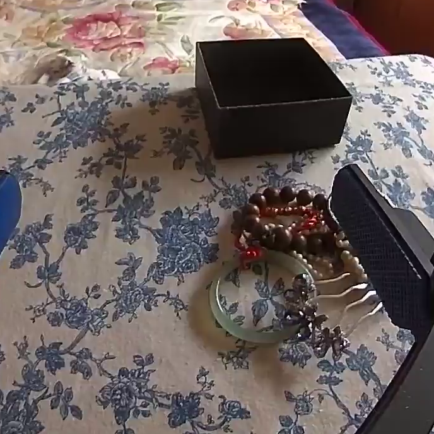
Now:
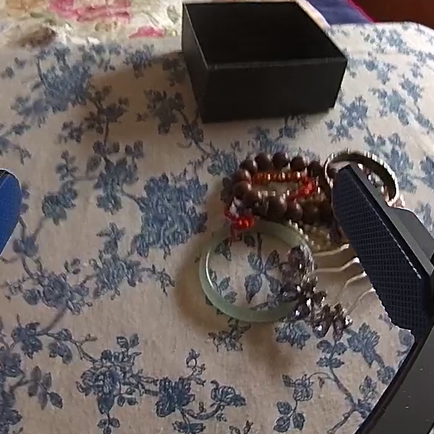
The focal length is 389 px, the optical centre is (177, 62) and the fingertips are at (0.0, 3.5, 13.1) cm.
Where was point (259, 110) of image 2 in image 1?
[268, 146]
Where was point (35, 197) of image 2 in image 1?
[57, 227]
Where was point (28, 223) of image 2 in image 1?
[51, 252]
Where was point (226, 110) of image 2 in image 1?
[237, 147]
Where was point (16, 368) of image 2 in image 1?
[39, 383]
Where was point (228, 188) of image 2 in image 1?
[238, 220]
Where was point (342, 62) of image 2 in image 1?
[348, 99]
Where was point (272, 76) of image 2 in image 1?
[281, 114]
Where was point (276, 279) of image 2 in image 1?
[281, 304]
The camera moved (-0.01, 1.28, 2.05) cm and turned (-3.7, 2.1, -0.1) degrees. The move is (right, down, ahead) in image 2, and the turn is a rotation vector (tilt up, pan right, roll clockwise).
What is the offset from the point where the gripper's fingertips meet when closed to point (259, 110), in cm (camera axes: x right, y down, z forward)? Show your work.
In image 1: (268, 146)
Lens distortion: too large to triangulate
Estimated depth ≈ 32.5 cm
Right of the camera ≈ 7.0 cm
Down from the camera ≈ 4.1 cm
Offset = (right, down, depth) − fingertips = (7.0, 4.1, 32.5) − (0.0, 3.5, 13.1) = (7.0, 0.6, 19.4) cm
Between the fingers? no
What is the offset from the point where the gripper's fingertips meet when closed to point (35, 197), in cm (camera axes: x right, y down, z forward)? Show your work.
In image 1: (57, 227)
Lens distortion: too large to triangulate
Estimated depth ≈ 25.3 cm
Right of the camera ≈ -10.2 cm
Down from the camera ≈ 9.6 cm
Offset = (right, down, depth) − fingertips = (-10.2, 9.6, 25.3) − (0.0, 3.5, 13.1) = (-10.2, 6.1, 12.2) cm
Between the fingers? no
